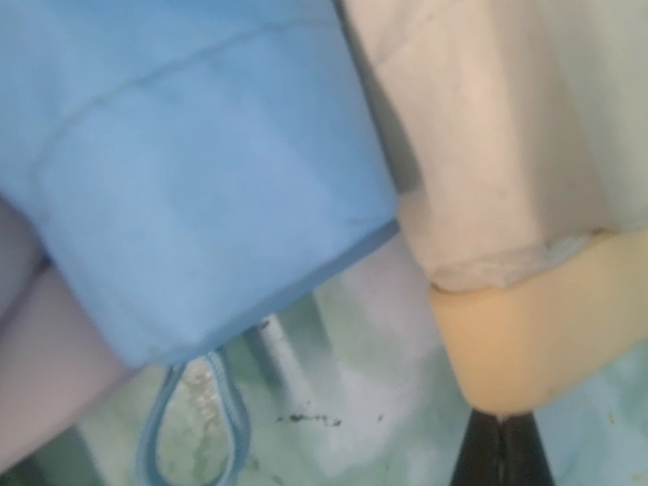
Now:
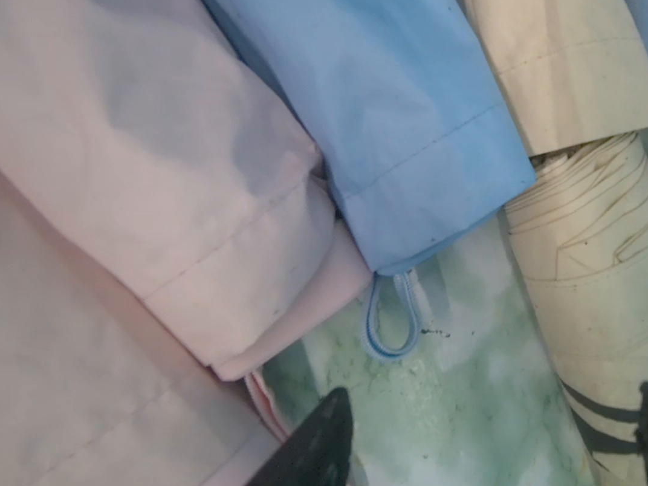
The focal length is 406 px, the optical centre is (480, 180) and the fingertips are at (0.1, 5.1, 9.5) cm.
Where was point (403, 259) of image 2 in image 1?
[171, 348]
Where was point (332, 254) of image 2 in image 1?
[19, 328]
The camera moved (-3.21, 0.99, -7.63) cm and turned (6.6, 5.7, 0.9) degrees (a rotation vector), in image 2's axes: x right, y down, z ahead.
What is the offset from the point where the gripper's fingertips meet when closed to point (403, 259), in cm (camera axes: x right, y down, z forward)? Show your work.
Same point in image 1: (171, 348)
Lens distortion: small
With the camera's turn undone = (171, 348) rotated by (-6.6, -5.7, -0.9) degrees = (83, 431)
Shift in x = 83 − 403 = -320 px
Pixels from centre = 83 − 480 = -397 px
Depth = (focal length × move right − pixels from centre × move ahead) ÷ shift = (406 × (-3.21) − (-397) × (-7.63)) ÷ (-320) = (-1303.26 − 3029.11) ÷ (-320) = -4332.37 ÷ (-320) = 13.5 cm
Right of the camera ≈ -2.6 cm
Down from the camera ≈ 2.4 cm
Offset = (right, down, depth) − fingertips = (-2.6, 2.4, 13.5) − (0.1, 5.1, 9.5) = (-2.7, -2.7, 4.0) cm
Between the fingers? no
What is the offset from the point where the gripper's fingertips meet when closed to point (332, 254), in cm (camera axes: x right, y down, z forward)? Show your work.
Same point in image 1: (19, 328)
Lens distortion: small
With the camera's turn undone = (19, 328) rotated by (-6.6, -5.7, -0.9) degrees = (-114, 418)
Shift in x = -114 − 332 = -446 px
Pixels from centre = -114 − 480 = -594 px
Depth = (focal length × move right − pixels from centre × move ahead) ÷ shift = (406 × (-3.21) − (-594) × (-7.63)) ÷ (-446) = (-1303.26 − 4532.22) ÷ (-446) = -5835.48 ÷ (-446) = 13.1 cm
Right of the camera ≈ -4.8 cm
Down from the camera ≈ 2.2 cm
Offset = (right, down, depth) − fingertips = (-4.8, 2.2, 13.1) − (0.1, 5.1, 9.5) = (-4.9, -2.9, 3.6) cm
Between the fingers? no
